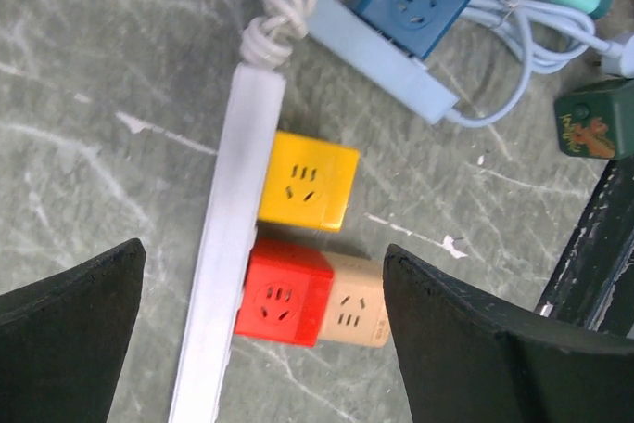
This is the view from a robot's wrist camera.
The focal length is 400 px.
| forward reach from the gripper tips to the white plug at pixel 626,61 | 22 cm. |
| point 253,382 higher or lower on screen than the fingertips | Lower. |
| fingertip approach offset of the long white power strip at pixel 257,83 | 12 cm. |
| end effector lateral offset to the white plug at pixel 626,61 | Right by 29 cm. |
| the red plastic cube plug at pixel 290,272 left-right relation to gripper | Right. |
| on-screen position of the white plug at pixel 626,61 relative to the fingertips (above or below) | Above. |
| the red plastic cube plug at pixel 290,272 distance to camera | 27 cm. |
